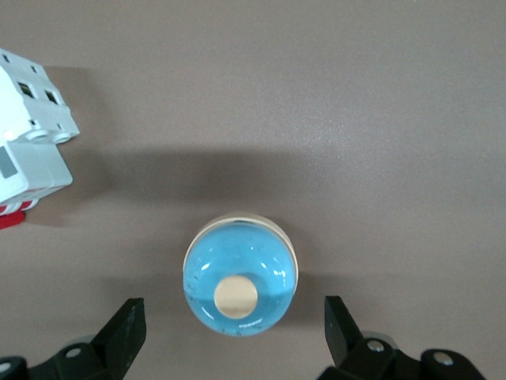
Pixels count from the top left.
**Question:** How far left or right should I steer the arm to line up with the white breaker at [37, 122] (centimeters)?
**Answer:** 9.1 cm to the left

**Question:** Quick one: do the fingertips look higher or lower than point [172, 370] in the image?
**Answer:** higher

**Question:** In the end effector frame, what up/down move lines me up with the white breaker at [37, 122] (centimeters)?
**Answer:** 9.4 cm up

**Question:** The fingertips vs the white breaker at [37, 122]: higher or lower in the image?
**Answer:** lower

